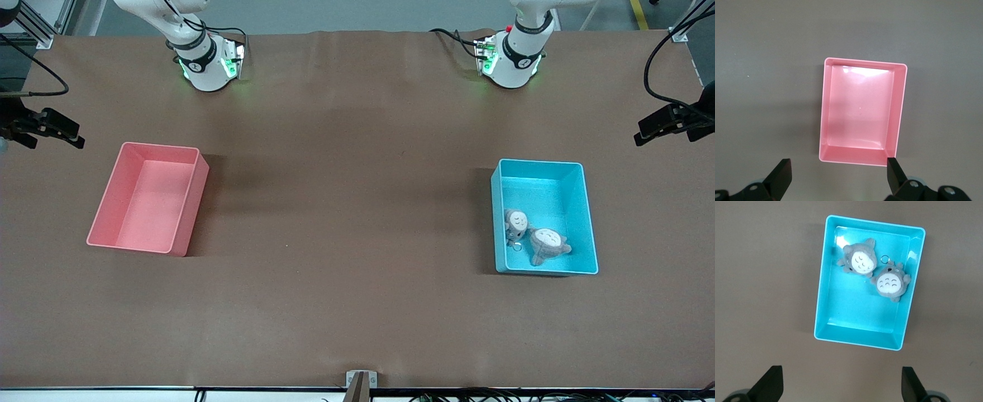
Would you say point [950, 371] or point [837, 208] is farther from the camera? Answer in a sentence.
Point [950, 371] is more distant.
Find the distance between the blue container located at [858, 338] and point [837, 208]. [cm] Tell me briefly.
~37.6 centimetres
Work out how far the blue container located at [858, 338] is from the camera's viewpoint. [cm] Tell me briefly.
Approximately 58.9 centimetres.
For this image, determine the depth of point [902, 268]. [cm] Tell me briefly.
60.0 centimetres.
Along the viewing direction, how far away is point [841, 242] in cm? Tell me briefly.
Close to 59.6 centimetres.
I'd like the distance from the camera to point [774, 325]. [cm] Answer in a sentence.
I'd say 66.4 centimetres.
Estimate how far from the lens point [774, 302] is. [cm] Answer in a sentence.
It's about 64.7 centimetres away.
Guess how far point [831, 263] is from the lens. [cm] Answer in a sentence.
It's about 60.9 centimetres away.
